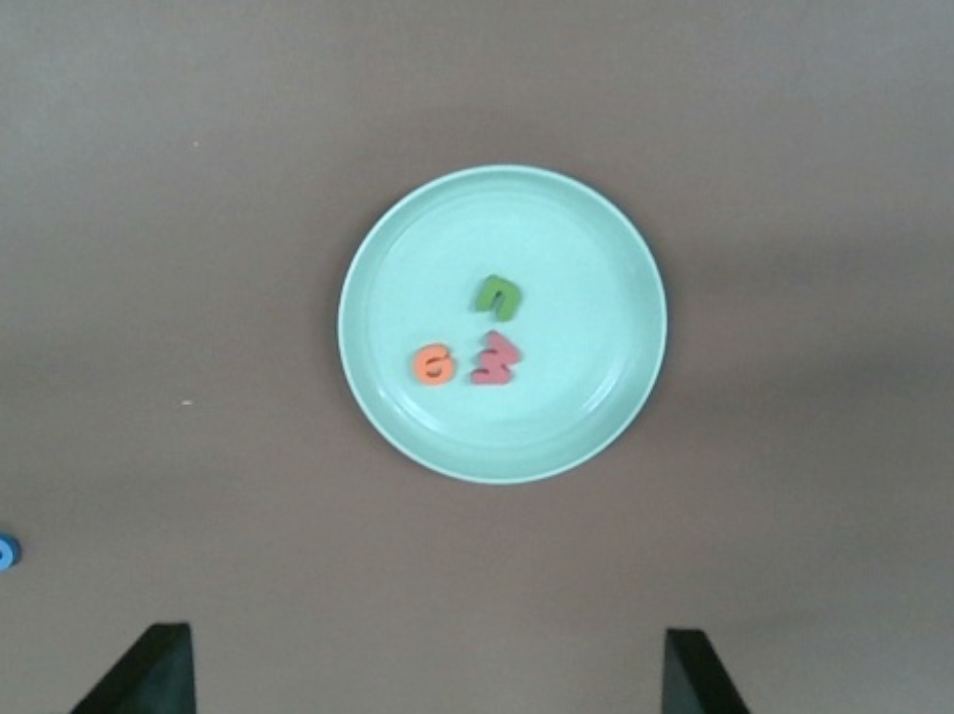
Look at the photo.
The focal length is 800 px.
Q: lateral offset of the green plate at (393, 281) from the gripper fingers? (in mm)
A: It's 44 millimeters left.
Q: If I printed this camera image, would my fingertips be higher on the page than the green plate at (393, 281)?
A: No.
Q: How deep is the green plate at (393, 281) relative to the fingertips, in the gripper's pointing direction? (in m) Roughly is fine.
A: Looks like 0.34 meters.
